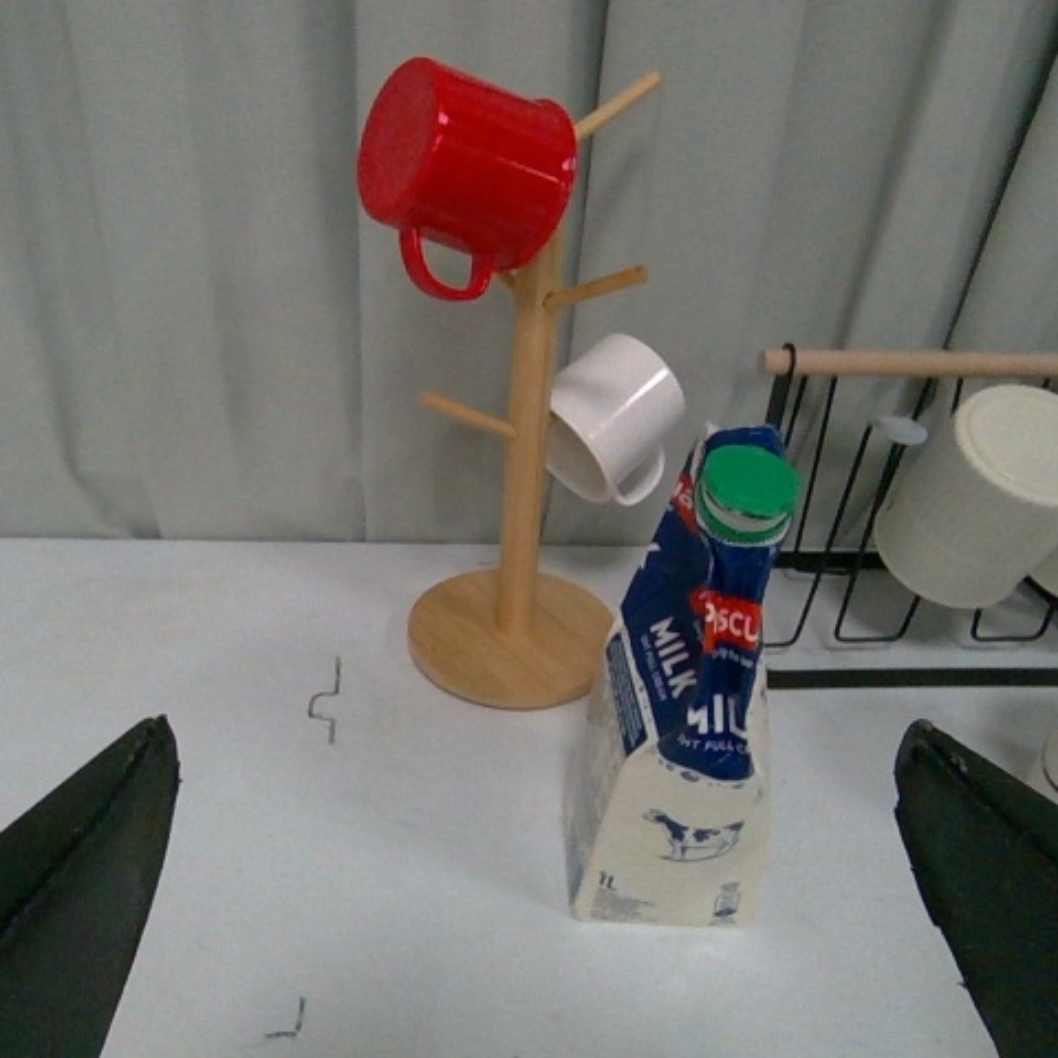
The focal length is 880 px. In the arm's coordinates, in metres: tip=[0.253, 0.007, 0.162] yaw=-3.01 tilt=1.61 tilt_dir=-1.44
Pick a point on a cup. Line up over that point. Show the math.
Cup: pixel (468, 164)
Where the gripper would land: below the image
Error right in the image ≈ 0.001 m
Error up in the image ≈ 0.288 m
Image right, in the arm's axes = (cos(yaw), sin(yaw)) = (cos(-3.01), sin(-3.01)) = (-0.991, -0.131)
Image up, in the arm's axes = (-sin(yaw), cos(yaw)) = (0.131, -0.991)
Move = error right × image right + error up × image up = 0.001 × (-0.991, -0.131) + 0.288 × (0.131, -0.991) = (0.037, -0.286) m
Target = tip + move = (0.253, 0.007) + (0.037, -0.286) = (0.290, -0.279) m
Length of the move = √(0.037² + (-0.286)²) = 0.288 m
Lined up before moving (within 0.02 m)? 0.288 ≥ 0.02, so no
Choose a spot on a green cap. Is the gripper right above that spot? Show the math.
Green cap: pixel (746, 494)
Where the gripper would land: below the image
Error right in the image ≈ 0.085 m
Error up in the image ≈ 0.162 m
Image right, in the arm's axes = (cos(yaw), sin(yaw)) = (cos(-3.01), sin(-3.01)) = (-0.991, -0.131)
Image up, in the arm's axes = (-sin(yaw), cos(yaw)) = (0.131, -0.991)
Move = error right × image right + error up × image up = 0.085 × (-0.991, -0.131) + 0.162 × (0.131, -0.991) = (-0.063, -0.172) m
Target = tip + move = (0.253, 0.007) + (-0.063, -0.172) = (0.190, -0.165) m
Length of the move = √((-0.063)² + (-0.172)²) = 0.183 m
Lined up (within 0.02 m)? 0.183 ≥ 0.02, so no
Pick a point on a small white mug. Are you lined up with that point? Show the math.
Small white mug: pixel (1021, 463)
Where the gripper would land: below the image
Error right in the image ≈ 0.266 m
Error up in the image ≈ 0.296 m
Image right, in the arm's axes = (cos(yaw), sin(yaw)) = (cos(-3.01), sin(-3.01)) = (-0.991, -0.131)
Image up, in the arm's axes = (-sin(yaw), cos(yaw)) = (0.131, -0.991)
Move = error right × image right + error up × image up = 0.266 × (-0.991, -0.131) + 0.296 × (0.131, -0.991) = (-0.225, -0.328) m
Target = tip + move = (0.253, 0.007) + (-0.225, -0.328) = (0.028, -0.321) m
Length of the move = √((-0.225)² + (-0.328)²) = 0.398 m
Lined up (within 0.02 m)? 0.398 ≥ 0.02, so no
